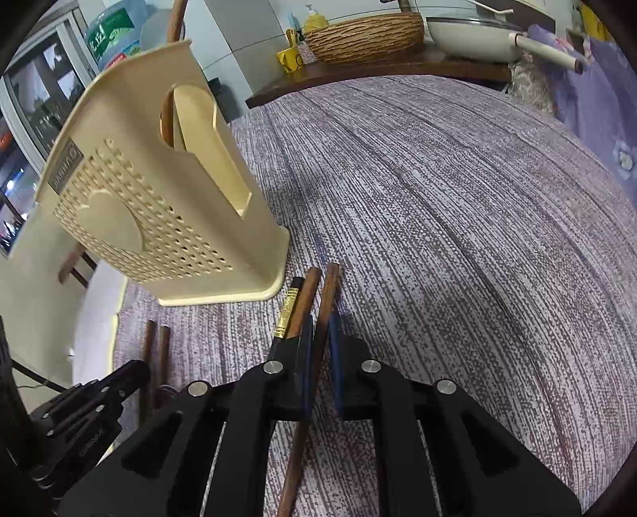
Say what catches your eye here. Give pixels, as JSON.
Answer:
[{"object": "wicker basket", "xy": [366, 38]}, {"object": "gold band", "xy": [288, 308]}, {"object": "pale pan", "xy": [470, 40]}, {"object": "wooden handle", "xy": [174, 20]}]

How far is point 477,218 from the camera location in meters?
0.140

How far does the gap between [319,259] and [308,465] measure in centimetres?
12.7

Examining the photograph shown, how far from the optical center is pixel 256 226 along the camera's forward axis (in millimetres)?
142

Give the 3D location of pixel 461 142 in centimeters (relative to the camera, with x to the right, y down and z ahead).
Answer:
(14.0, -11.3, 19.2)

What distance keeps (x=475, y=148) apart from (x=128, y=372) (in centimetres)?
34.8

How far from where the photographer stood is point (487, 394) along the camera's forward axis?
8.2cm

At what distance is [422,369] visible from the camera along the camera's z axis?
0.339 feet

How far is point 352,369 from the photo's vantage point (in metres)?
0.081

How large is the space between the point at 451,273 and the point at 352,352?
77 mm

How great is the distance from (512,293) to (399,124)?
0.727ft

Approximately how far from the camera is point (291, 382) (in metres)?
0.076

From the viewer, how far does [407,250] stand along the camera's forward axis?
0.479 ft

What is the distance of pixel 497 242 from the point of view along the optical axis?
12.5 cm

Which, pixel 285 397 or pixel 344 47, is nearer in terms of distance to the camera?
pixel 285 397

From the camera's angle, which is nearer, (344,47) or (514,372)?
(514,372)

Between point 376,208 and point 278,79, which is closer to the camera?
point 376,208

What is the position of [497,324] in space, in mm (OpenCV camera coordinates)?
(94, 35, 100)
